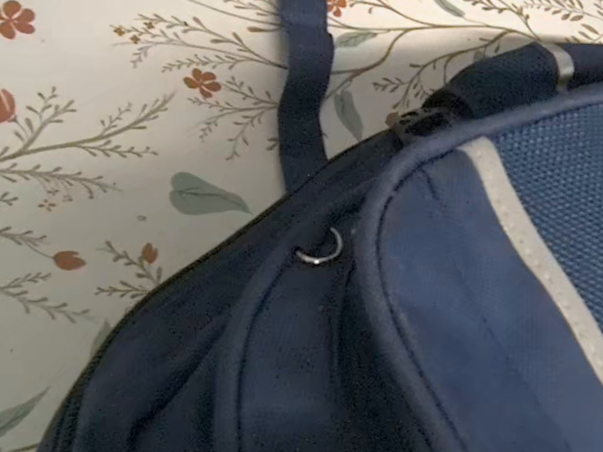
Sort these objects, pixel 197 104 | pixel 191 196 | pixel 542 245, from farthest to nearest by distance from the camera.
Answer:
pixel 197 104 → pixel 191 196 → pixel 542 245

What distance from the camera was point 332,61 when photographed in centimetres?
32.3

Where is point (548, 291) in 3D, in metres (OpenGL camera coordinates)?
(0.056, -0.014, -0.132)

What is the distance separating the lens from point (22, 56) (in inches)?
11.07

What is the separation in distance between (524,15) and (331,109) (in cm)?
16.3

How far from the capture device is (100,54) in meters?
0.292

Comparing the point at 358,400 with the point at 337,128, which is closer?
the point at 358,400

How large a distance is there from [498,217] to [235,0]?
223 millimetres

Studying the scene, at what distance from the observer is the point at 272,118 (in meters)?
0.304

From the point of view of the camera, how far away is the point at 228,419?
0.378 ft

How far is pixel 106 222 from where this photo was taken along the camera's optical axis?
26.0cm

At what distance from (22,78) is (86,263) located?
0.254ft

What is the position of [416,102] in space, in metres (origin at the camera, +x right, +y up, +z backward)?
(0.064, 0.061, -0.333)

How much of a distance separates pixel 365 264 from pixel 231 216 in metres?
0.161

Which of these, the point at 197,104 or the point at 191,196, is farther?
the point at 197,104

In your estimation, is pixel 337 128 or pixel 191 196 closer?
pixel 191 196

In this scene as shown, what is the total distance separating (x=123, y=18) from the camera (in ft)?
0.995

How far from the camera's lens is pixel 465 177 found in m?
0.145

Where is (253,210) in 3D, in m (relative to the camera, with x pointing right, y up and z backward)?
(-0.018, 0.005, -0.279)

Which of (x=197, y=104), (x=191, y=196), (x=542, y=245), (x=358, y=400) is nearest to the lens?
(x=358, y=400)

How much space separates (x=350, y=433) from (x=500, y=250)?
53 mm

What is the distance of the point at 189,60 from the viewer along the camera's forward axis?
0.304 metres

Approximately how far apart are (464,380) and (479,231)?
4.0cm
